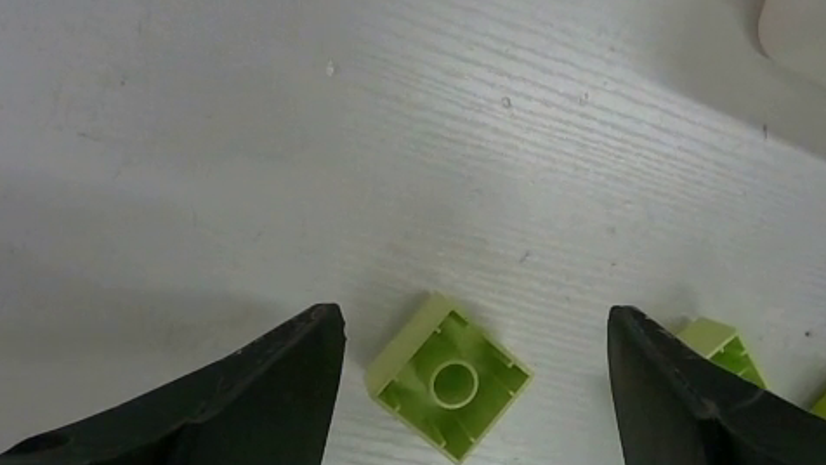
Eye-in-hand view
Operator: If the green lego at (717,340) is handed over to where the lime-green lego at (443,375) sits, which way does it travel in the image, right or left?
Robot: left
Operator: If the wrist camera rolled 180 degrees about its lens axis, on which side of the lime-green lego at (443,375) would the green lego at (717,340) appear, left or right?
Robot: left
